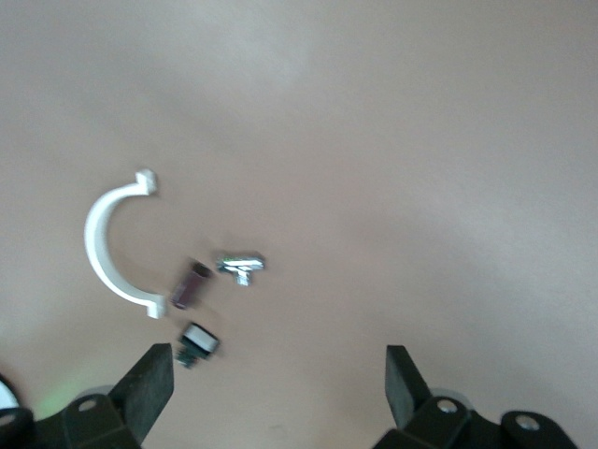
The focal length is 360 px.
> Of the two, the dark block near column 192, row 286 and point column 70, row 387, which one is farther back?
A. point column 70, row 387
B. the dark block near column 192, row 286
A.
> Of the two, point column 457, row 30 and the white clip near column 96, row 238, which one is farther back?
A. point column 457, row 30
B. the white clip near column 96, row 238
B.
> Of the two, point column 465, row 25 and point column 252, row 273, which one is farther back?
A. point column 465, row 25
B. point column 252, row 273
B.
> What's the camera depth reading for the metal fitting near column 241, row 266?
A. 0.125 meters
B. 0.242 meters
C. 0.915 meters
D. 0.471 meters
D.
> Let me know whether point column 178, row 116 is farther from the camera than 0.3 meters.
A. No
B. Yes
B.
